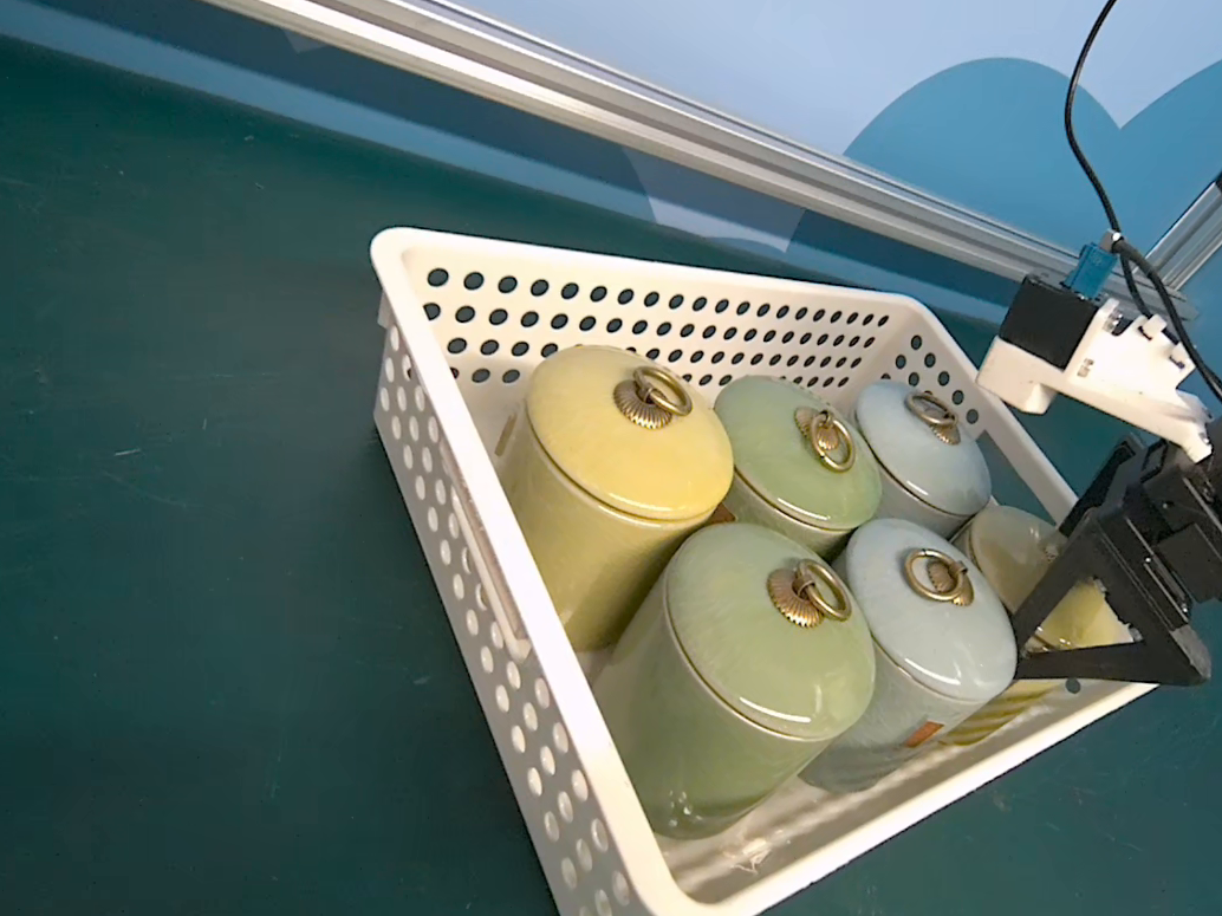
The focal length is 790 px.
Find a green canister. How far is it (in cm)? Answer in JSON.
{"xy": [738, 677], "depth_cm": 23.3}
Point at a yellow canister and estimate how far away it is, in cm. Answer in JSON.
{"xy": [611, 447], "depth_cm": 25.9}
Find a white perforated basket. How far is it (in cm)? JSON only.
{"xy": [486, 304], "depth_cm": 32.4}
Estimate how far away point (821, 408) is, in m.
0.326
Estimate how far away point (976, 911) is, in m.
0.336
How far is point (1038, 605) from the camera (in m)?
0.307
